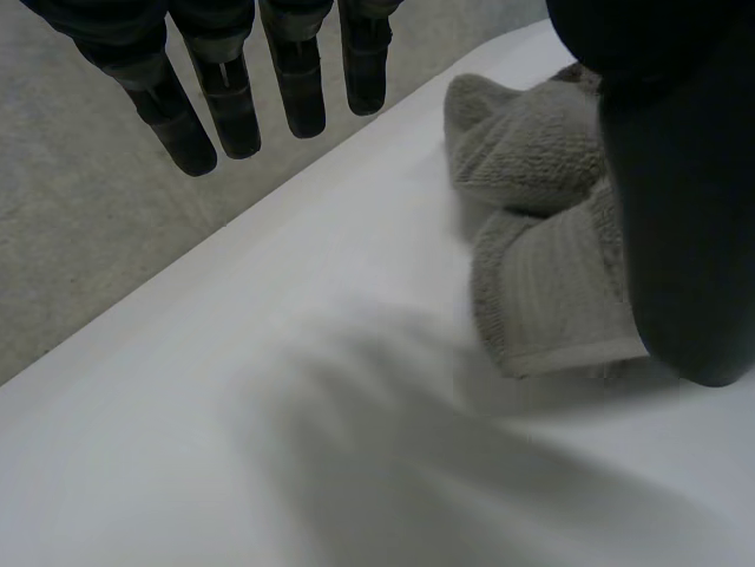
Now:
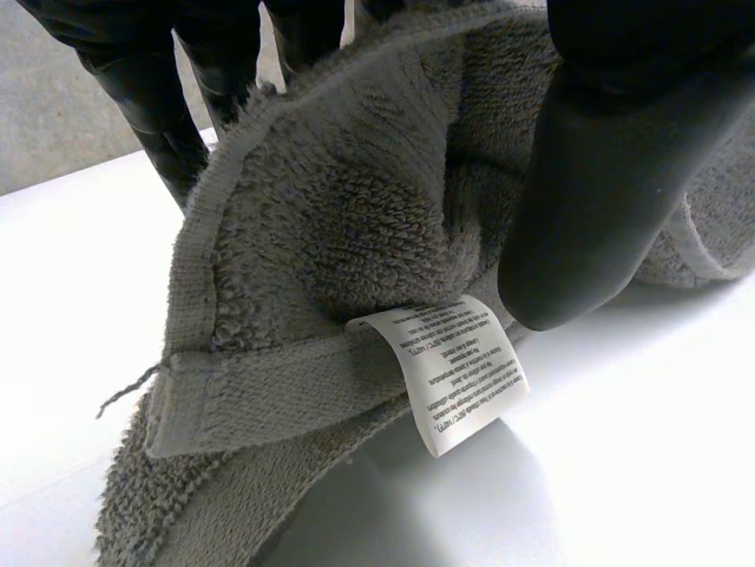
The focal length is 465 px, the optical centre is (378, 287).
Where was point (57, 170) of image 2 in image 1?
out of view
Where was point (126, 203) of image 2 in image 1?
out of view
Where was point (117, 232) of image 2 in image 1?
out of view
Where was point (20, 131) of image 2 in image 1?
out of view
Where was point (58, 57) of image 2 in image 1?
out of view
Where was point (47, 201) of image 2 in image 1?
out of view
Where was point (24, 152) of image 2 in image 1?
out of view
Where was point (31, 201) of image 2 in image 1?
out of view
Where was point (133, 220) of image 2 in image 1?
out of view
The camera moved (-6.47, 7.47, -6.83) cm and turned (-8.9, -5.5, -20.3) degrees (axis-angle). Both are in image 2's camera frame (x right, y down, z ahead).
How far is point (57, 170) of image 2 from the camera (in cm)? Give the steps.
Match in image 1: out of view, so can't triangulate
Depth by eye: about 58.2 cm
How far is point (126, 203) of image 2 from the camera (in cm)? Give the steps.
Match in image 1: out of view, so can't triangulate
Depth by eye: about 47.3 cm
